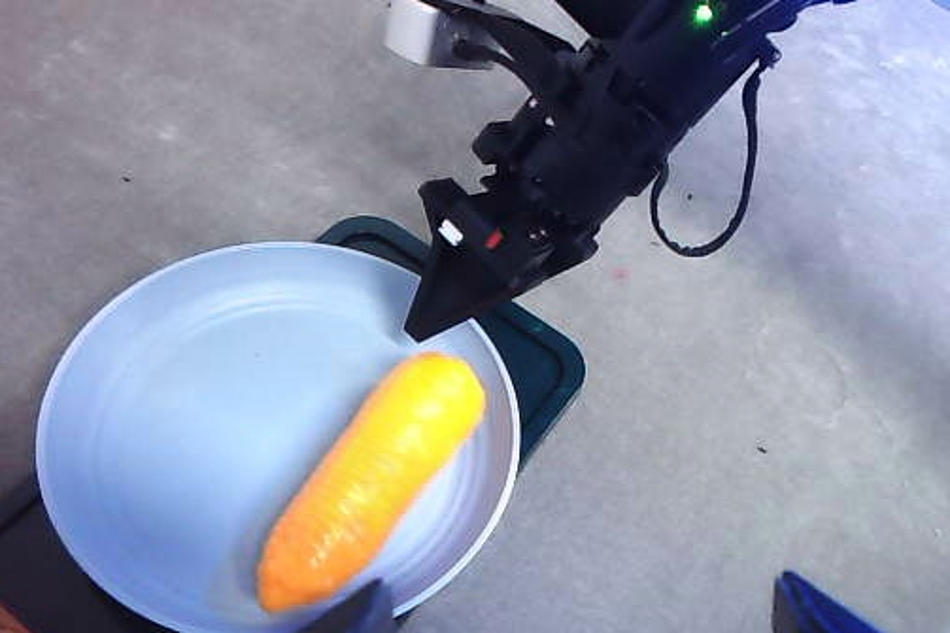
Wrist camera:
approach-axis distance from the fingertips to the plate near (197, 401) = 277 millimetres
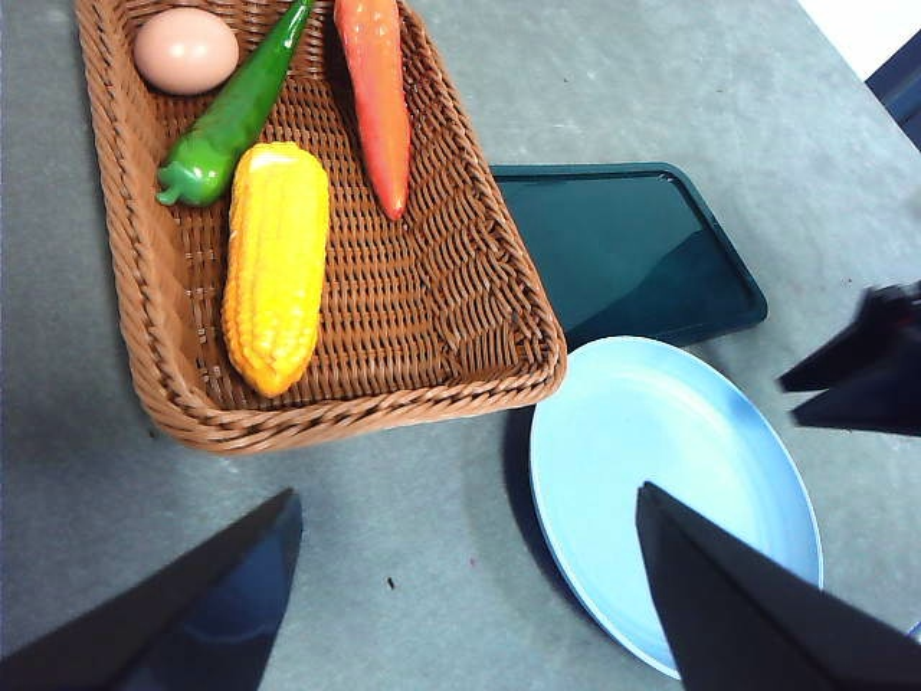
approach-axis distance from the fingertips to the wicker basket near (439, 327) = 249 millimetres
